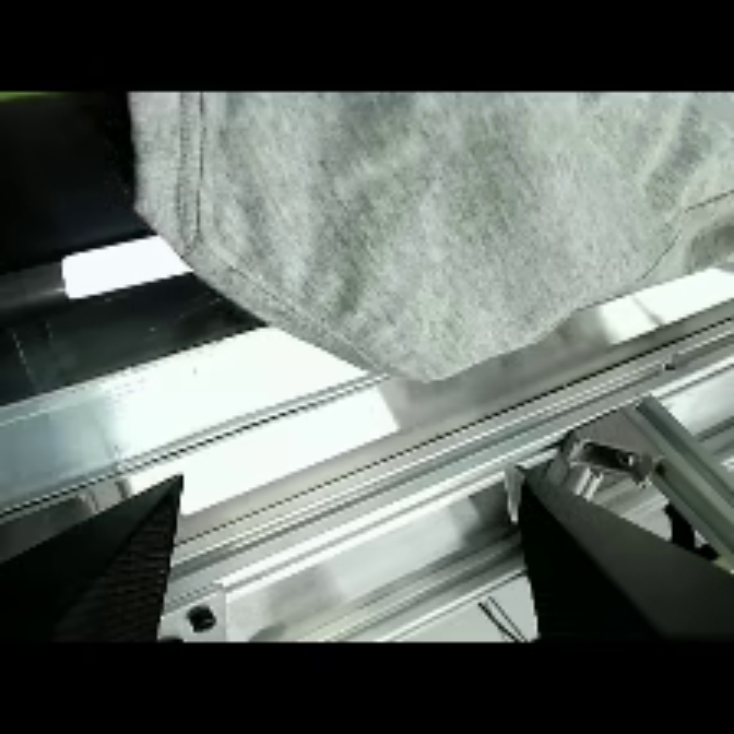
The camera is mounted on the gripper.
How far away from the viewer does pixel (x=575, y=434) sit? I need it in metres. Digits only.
0.343
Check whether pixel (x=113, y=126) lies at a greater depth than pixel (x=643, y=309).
nope
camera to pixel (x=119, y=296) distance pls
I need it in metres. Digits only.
0.204
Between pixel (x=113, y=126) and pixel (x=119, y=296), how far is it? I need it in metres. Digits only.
0.047
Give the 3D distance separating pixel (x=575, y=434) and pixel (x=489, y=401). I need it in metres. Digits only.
0.046
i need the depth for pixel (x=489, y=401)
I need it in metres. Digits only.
0.327
